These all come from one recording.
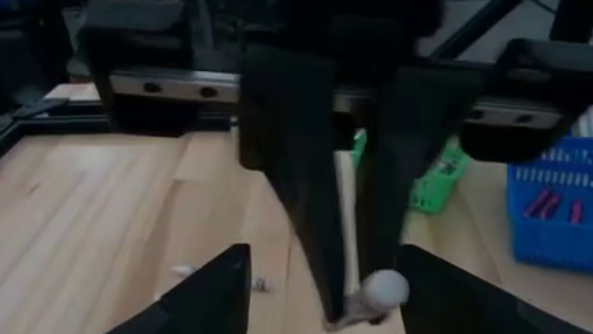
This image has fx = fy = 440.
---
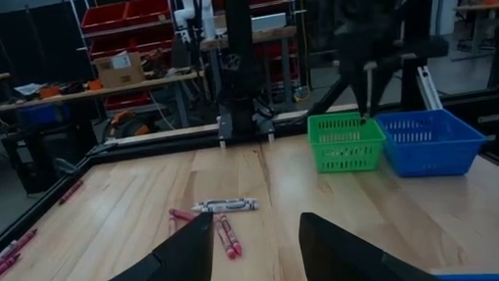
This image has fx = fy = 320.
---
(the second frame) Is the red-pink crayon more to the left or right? Left
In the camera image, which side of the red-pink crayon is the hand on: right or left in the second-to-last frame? Left
